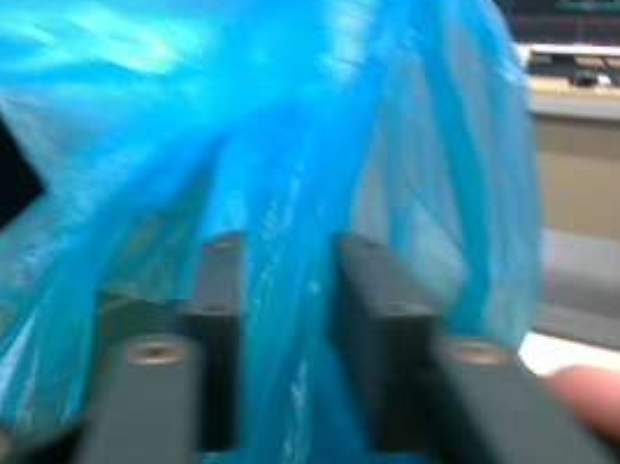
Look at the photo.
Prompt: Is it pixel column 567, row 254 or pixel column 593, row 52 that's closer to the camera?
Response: pixel column 593, row 52

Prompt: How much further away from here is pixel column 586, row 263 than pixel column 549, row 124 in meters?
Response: about 0.70 metres

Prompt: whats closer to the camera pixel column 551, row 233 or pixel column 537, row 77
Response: pixel column 537, row 77

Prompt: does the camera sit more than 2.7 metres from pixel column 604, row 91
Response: no

